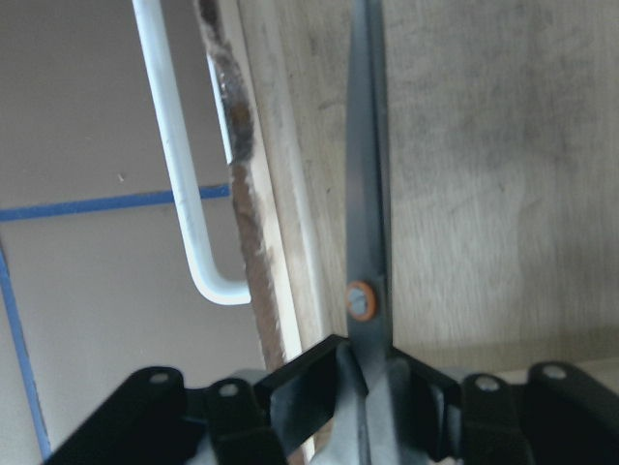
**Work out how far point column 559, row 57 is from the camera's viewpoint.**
209 millimeters

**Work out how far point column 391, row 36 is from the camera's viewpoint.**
216 millimeters

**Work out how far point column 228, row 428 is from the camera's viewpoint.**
90 millimeters

